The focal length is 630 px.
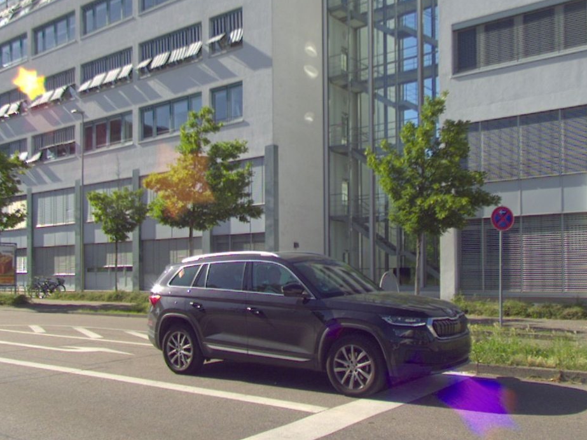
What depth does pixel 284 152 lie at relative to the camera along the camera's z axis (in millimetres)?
30316

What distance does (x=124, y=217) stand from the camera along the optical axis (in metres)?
29.7

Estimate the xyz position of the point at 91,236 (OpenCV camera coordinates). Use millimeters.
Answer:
(-12103, 970, 37270)

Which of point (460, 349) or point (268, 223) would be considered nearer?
point (460, 349)

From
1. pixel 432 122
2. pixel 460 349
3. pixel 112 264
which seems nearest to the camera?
pixel 460 349

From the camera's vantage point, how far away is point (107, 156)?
36.6m

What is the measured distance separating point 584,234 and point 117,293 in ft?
65.4

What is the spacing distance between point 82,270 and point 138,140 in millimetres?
7917

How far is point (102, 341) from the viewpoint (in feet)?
43.5

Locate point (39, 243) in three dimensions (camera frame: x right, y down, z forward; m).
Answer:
(-16.72, 1.46, 40.49)

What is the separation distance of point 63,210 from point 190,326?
109 feet

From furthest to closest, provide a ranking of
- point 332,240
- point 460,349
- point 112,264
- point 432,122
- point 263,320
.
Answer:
point 112,264, point 332,240, point 432,122, point 263,320, point 460,349

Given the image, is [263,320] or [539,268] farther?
[539,268]

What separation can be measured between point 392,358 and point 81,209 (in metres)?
28.0

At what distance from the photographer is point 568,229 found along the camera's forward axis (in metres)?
22.4

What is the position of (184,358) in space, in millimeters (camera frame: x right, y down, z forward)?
(-1529, 1886, 8660)

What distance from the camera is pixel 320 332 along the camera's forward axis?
7257 millimetres

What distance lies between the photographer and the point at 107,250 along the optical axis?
36566mm

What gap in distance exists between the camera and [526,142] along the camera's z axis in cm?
2594

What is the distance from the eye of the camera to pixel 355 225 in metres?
32.3

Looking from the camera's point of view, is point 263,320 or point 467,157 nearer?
point 263,320

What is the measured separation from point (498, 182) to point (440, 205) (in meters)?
5.12

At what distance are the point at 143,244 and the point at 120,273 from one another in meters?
2.93
